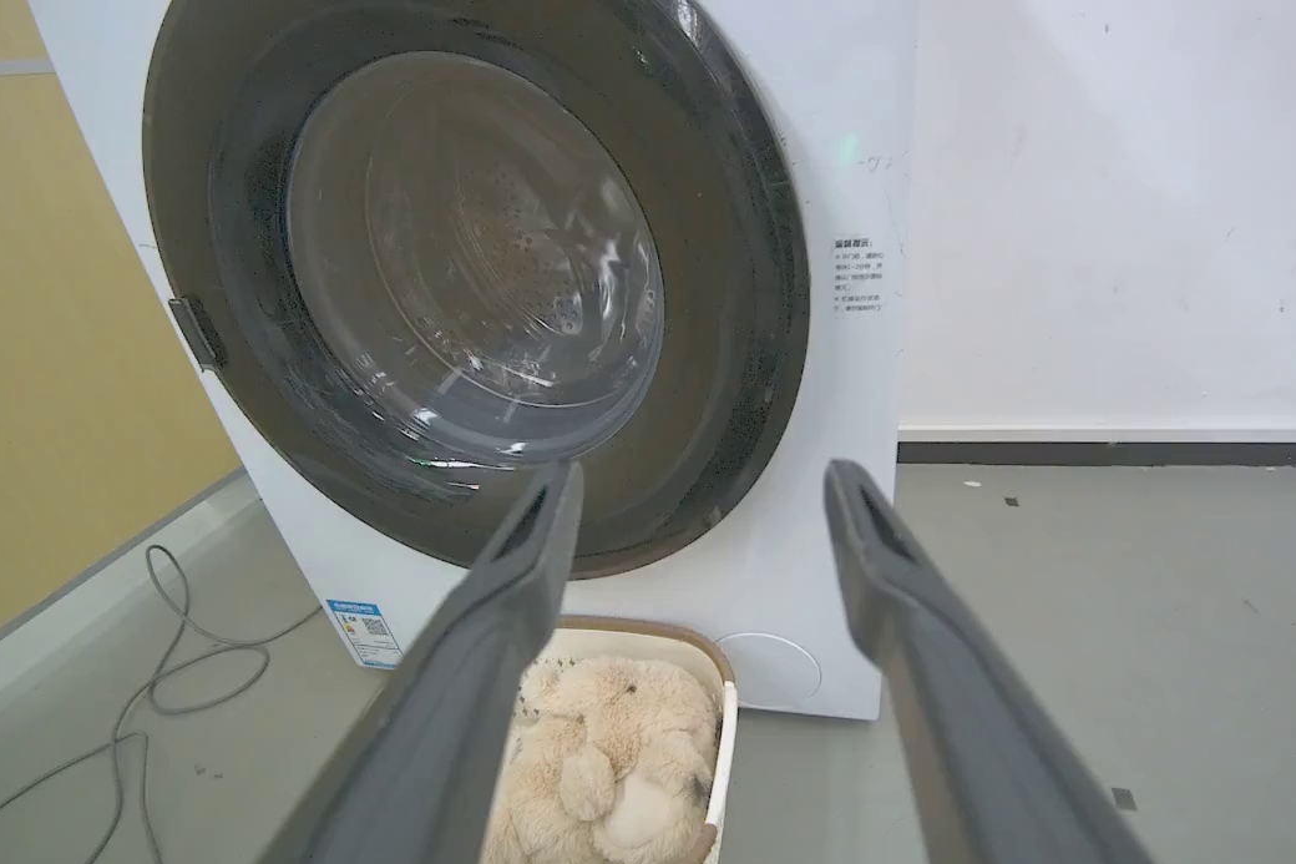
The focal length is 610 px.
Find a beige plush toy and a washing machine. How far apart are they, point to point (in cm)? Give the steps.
Beige plush toy: at (607, 777), depth: about 47.5 cm
Washing machine: at (519, 222), depth: about 47.1 cm
Difference across the image: about 43.9 cm
Depth difference = 47.5 - 47.1 = 0.4 cm
Distance = sqrt(difference across the image^2 + depth difference^2) = sqrt(43.9^2 + 0.4^2) = 43.9 cm
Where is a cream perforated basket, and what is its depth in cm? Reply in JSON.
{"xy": [590, 637], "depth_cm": 59.7}
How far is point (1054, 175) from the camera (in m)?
0.75
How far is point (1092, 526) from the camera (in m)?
0.85
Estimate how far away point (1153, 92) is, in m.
0.69
